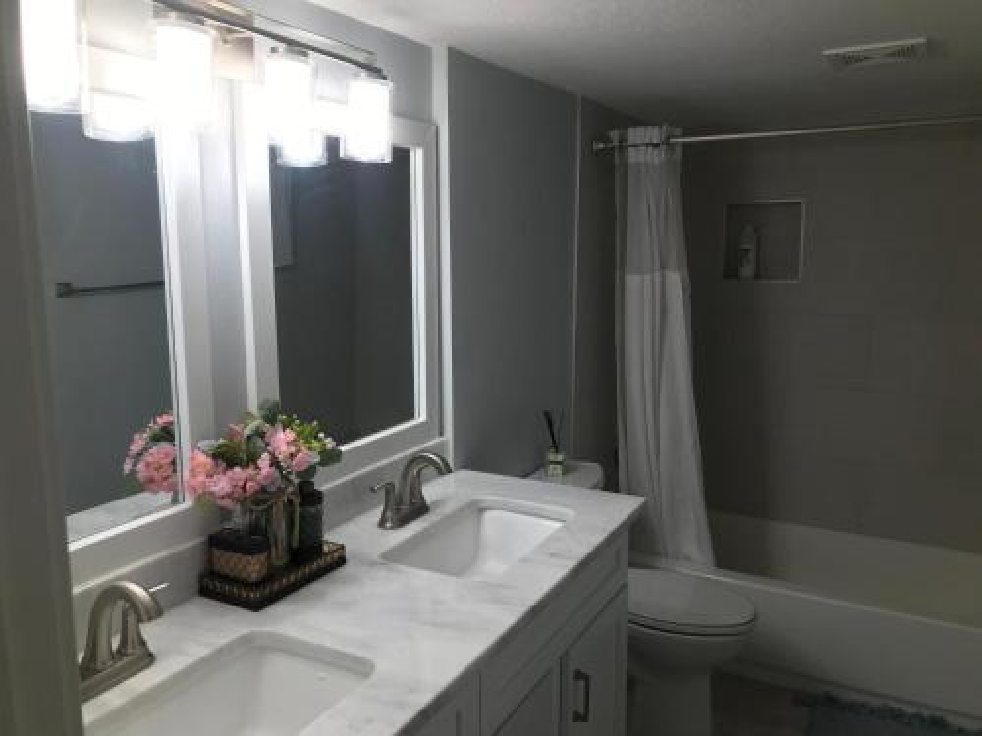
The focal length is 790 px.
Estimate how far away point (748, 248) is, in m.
3.561
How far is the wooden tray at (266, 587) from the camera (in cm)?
145.5
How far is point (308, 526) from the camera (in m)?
1.559
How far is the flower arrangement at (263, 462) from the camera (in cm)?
145.7
